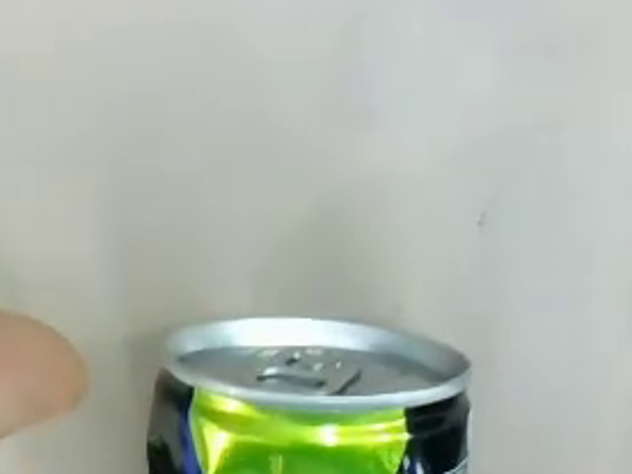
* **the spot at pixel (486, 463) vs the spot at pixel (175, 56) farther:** the spot at pixel (486, 463)
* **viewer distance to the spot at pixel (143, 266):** 171 millimetres
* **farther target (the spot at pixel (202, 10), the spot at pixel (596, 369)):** the spot at pixel (596, 369)
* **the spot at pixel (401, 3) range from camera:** 177 millimetres
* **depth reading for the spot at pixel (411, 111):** 180 millimetres
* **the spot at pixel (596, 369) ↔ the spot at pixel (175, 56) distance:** 123 millimetres
